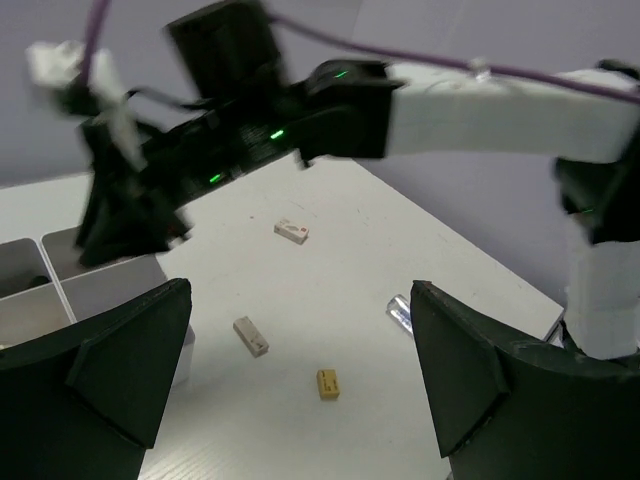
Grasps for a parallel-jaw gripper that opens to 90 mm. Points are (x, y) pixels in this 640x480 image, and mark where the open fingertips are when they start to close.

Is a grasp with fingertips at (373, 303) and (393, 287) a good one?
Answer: No

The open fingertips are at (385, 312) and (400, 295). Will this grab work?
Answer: Yes

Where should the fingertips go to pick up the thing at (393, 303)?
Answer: [[395, 292], [405, 334]]

